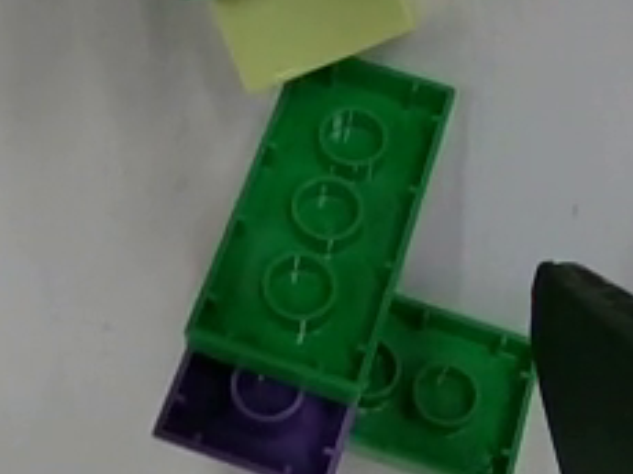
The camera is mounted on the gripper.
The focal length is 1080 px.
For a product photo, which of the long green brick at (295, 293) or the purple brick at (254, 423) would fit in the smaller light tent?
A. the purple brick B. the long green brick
A.
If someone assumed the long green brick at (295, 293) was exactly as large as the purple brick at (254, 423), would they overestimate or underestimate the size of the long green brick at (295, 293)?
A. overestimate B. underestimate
B.
